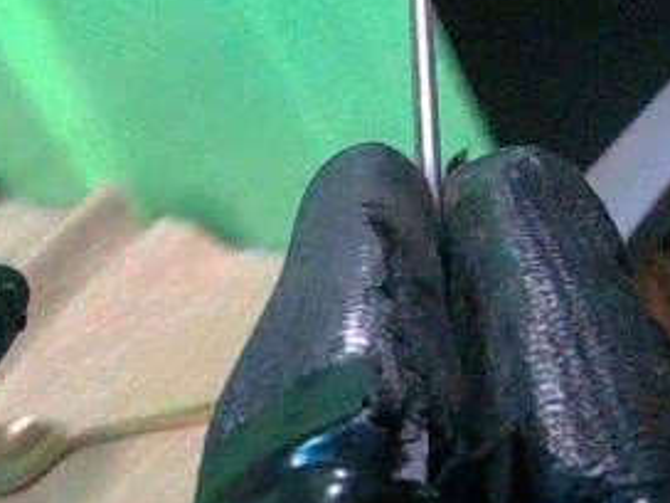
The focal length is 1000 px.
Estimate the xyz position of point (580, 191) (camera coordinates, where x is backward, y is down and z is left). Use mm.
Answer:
(-83, -5, -21)

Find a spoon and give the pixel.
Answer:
(55, 445)

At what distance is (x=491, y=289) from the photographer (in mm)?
72

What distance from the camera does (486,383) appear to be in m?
0.068

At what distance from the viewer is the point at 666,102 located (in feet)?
1.525

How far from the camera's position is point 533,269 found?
7.2cm

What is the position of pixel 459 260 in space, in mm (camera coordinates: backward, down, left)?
(-78, 1, -10)

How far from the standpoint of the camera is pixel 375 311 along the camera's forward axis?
0.217 ft

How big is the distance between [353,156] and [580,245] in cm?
2.3

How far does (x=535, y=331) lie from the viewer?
6.7 cm

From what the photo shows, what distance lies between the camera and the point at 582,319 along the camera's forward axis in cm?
6.7

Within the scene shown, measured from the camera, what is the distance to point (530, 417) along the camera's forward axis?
6.3 centimetres
